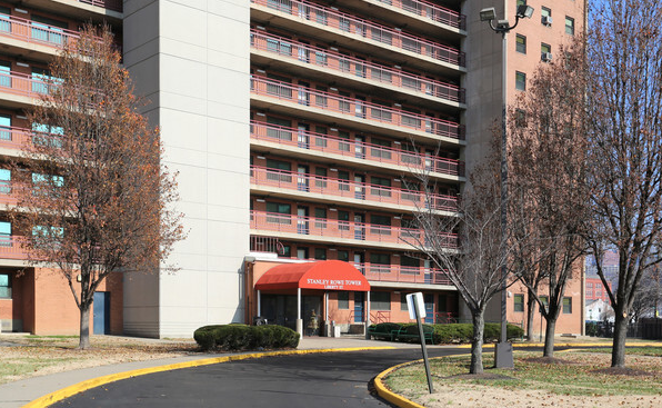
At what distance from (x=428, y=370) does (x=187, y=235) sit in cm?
2548

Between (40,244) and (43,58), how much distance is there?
15.9 m

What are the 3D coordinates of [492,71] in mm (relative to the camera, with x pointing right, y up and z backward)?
(12741, 10419, -56917)

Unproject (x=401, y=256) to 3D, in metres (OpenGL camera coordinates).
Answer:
(5.45, -4.03, -55.83)

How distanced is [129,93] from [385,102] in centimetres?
2873

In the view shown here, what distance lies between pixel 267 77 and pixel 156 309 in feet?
59.4

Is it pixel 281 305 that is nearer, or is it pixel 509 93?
pixel 281 305

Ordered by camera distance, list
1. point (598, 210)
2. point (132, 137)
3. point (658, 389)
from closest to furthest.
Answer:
1. point (658, 389)
2. point (598, 210)
3. point (132, 137)

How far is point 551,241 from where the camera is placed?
23.6 meters

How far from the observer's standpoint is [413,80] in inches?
2221

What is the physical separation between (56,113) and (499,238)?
1819 cm

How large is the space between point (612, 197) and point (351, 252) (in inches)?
1285

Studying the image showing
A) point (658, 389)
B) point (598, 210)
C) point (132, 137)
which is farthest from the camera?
point (132, 137)

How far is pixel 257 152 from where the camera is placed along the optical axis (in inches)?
1884

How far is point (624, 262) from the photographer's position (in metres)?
21.9

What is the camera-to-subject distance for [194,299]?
4048 cm

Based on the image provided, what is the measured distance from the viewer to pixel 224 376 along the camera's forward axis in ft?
65.6

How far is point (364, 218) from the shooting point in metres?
54.2

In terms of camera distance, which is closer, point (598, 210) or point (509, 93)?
point (598, 210)

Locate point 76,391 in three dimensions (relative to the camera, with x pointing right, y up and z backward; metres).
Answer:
(-5.68, -4.18, -16.18)

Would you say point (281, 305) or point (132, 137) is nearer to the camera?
point (132, 137)

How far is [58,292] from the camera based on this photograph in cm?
3904

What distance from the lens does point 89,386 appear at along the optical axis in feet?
56.5
